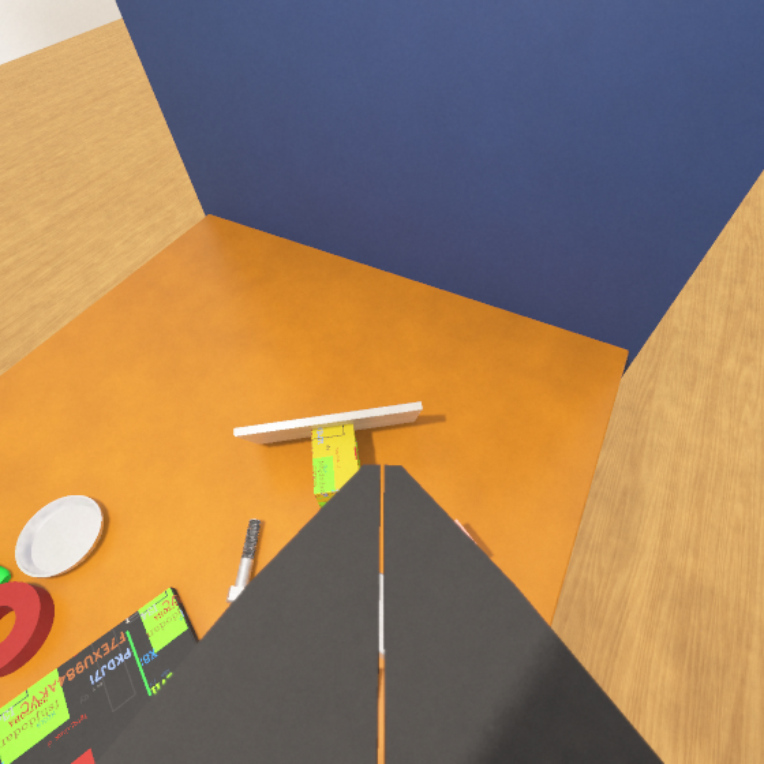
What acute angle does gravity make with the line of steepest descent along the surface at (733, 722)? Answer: 90 degrees
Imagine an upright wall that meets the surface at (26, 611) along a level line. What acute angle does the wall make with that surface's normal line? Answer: 0 degrees
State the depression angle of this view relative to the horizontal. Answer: 54 degrees
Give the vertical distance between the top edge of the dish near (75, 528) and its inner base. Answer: 1.1 cm
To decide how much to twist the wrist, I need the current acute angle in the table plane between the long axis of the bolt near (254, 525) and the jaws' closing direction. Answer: 88 degrees
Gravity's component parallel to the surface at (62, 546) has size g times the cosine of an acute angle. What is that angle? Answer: 90 degrees
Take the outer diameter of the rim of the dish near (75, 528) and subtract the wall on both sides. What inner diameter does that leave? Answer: 7.2 cm
